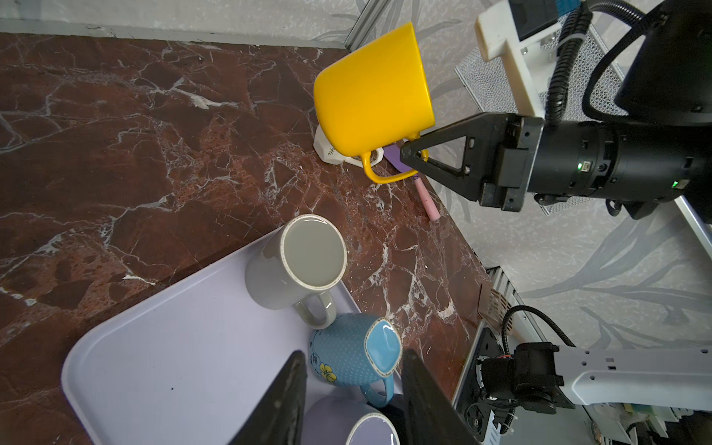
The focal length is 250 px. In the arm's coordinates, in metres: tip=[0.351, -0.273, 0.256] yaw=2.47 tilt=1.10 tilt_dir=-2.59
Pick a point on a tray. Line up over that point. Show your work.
Tray: at (169, 374)
Spot straight below the gripper: (226, 374)
Gap right in the image ≈ -0.051 m
Gap up in the image ≈ 0.000 m
Image right, in the arm's axes = (cos(yaw), sin(yaw)) = (cos(2.47), sin(2.47)) = (-0.783, 0.622)
Image up, in the arm's axes = (-sin(yaw), cos(yaw)) = (-0.622, -0.783)
Move = gap right × image right + gap up × image up = -0.051 × (-0.783, 0.622) + 0.000 × (-0.622, -0.783) = (0.040, -0.032) m
New position = tip + move = (0.351, -0.273) + (0.040, -0.032) = (0.391, -0.305) m
Distance to move = √(0.040² + (-0.032)²) = 0.051 m
Lined up before moving (within 0.02 m)? 0.051 ≥ 0.02, so no
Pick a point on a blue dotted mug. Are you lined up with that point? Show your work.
Blue dotted mug: at (354, 349)
Spot straight below the gripper: (226, 374)
Gap right in the image ≈ 0.106 m
Gap up in the image ≈ 0.021 m
Image right, in the arm's axes = (cos(yaw), sin(yaw)) = (cos(2.47), sin(2.47)) = (-0.783, 0.622)
Image up, in the arm's axes = (-sin(yaw), cos(yaw)) = (-0.622, -0.783)
Move = gap right × image right + gap up × image up = 0.106 × (-0.783, 0.622) + 0.021 × (-0.622, -0.783) = (-0.096, 0.049) m
New position = tip + move = (0.351, -0.273) + (-0.096, 0.049) = (0.255, -0.224) m
Distance to move = √((-0.096)² + 0.049²) = 0.108 m
Lined up (within 0.02 m)? 0.108 ≥ 0.02, so no
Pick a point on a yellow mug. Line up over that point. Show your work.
Yellow mug: at (372, 95)
Spot straight below the gripper: (226, 374)
Gap right in the image ≈ 0.023 m
Gap up in the image ≈ 0.178 m
Image right, in the arm's axes = (cos(yaw), sin(yaw)) = (cos(2.47), sin(2.47)) = (-0.783, 0.622)
Image up, in the arm's axes = (-sin(yaw), cos(yaw)) = (-0.622, -0.783)
Move = gap right × image right + gap up × image up = 0.023 × (-0.783, 0.622) + 0.178 × (-0.622, -0.783) = (-0.129, -0.125) m
New position = tip + move = (0.351, -0.273) + (-0.129, -0.125) = (0.222, -0.398) m
Distance to move = √((-0.129)² + (-0.125)²) = 0.180 m
Lined up before moving (within 0.02 m)? 0.180 ≥ 0.02, so no
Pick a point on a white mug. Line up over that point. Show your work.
White mug: at (297, 266)
Spot straight below the gripper: (226, 374)
Gap right in the image ≈ 0.023 m
Gap up in the image ≈ 0.082 m
Image right, in the arm's axes = (cos(yaw), sin(yaw)) = (cos(2.47), sin(2.47)) = (-0.783, 0.622)
Image up, in the arm's axes = (-sin(yaw), cos(yaw)) = (-0.622, -0.783)
Move = gap right × image right + gap up × image up = 0.023 × (-0.783, 0.622) + 0.082 × (-0.622, -0.783) = (-0.069, -0.050) m
New position = tip + move = (0.351, -0.273) + (-0.069, -0.050) = (0.282, -0.323) m
Distance to move = √((-0.069)² + (-0.050)²) = 0.085 m
Lined up before moving (within 0.02 m)? 0.085 ≥ 0.02, so no
